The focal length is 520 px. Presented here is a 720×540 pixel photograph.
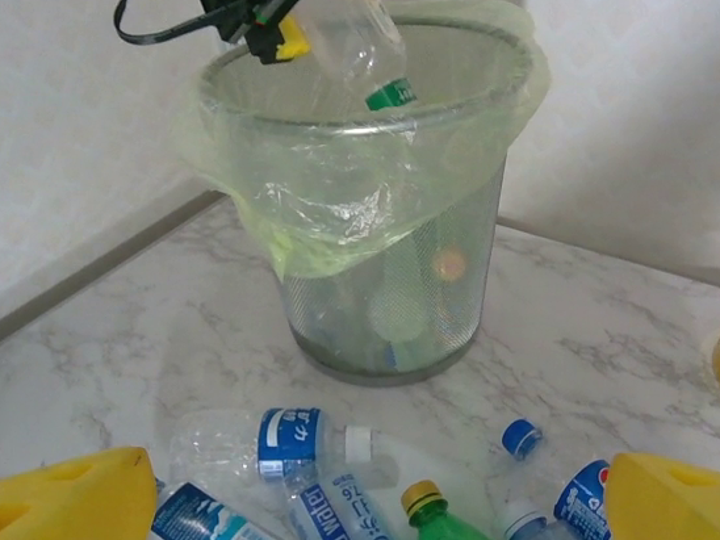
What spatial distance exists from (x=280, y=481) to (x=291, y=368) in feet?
0.498

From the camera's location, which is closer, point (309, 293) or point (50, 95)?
point (309, 293)

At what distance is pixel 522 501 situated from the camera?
1.210ft

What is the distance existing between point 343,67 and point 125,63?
1.531 feet

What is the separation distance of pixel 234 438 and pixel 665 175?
0.530 metres

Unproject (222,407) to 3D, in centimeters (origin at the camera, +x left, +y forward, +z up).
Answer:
(13.5, 51.2, -13.6)

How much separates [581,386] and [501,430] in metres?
0.095

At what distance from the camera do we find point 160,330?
60.8 cm

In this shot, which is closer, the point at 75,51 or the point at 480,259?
the point at 480,259

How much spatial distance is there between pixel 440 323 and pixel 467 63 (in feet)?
0.784

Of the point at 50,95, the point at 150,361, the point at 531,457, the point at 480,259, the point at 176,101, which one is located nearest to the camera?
the point at 531,457

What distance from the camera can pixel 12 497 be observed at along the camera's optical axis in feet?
0.239

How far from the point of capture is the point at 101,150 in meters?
0.721

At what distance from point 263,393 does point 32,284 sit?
0.400 meters

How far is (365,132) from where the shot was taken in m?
0.309

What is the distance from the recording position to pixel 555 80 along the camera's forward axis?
575mm

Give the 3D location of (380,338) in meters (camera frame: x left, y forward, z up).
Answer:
(-0.018, 0.458, -0.061)

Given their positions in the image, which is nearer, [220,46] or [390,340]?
[390,340]

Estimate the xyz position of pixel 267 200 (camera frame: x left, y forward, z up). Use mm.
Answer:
(61, 347, 46)

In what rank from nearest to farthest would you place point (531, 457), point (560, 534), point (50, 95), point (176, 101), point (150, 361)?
point (560, 534) < point (531, 457) < point (150, 361) < point (50, 95) < point (176, 101)

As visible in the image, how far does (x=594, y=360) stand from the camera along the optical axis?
50.8 cm

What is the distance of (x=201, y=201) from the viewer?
869 mm

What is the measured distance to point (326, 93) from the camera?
0.523 m
